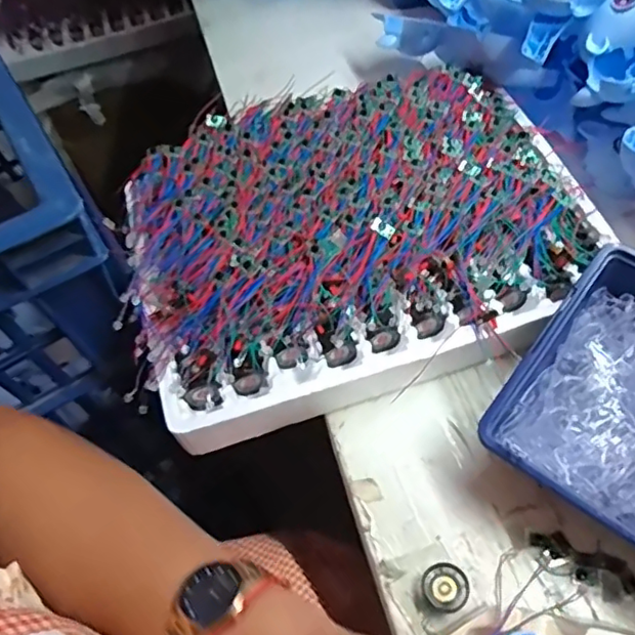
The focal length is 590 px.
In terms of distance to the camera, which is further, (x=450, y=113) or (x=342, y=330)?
(x=450, y=113)

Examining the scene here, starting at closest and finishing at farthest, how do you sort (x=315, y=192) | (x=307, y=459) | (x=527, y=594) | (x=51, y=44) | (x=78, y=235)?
(x=527, y=594)
(x=78, y=235)
(x=315, y=192)
(x=307, y=459)
(x=51, y=44)

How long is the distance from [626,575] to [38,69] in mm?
1073

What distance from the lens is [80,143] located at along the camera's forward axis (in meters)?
1.12

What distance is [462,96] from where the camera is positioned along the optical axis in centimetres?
51.6

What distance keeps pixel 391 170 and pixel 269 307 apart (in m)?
0.15

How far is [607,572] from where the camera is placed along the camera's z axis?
345mm

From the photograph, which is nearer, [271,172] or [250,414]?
[250,414]

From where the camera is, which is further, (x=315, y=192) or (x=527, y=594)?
(x=315, y=192)

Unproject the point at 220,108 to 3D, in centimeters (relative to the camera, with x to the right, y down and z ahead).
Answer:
(-8.1, -17.6, 51.7)

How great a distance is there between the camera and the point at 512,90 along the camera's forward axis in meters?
0.54

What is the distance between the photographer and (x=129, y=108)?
1084mm

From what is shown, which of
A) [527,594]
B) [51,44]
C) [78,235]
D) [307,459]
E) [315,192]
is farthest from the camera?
[51,44]

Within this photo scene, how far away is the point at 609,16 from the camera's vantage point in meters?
0.46

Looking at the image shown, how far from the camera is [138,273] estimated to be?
46.0cm

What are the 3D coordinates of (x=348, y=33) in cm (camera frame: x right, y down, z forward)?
(3.7, -32.4, 69.6)

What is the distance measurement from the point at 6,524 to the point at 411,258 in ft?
0.97

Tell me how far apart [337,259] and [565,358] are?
0.17 m

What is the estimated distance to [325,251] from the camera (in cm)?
43.8

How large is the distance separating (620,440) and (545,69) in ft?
1.13

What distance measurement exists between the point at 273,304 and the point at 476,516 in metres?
0.20

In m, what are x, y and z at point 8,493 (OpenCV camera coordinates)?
(-0.151, 0.086, 0.296)

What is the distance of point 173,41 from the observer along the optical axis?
1.01m
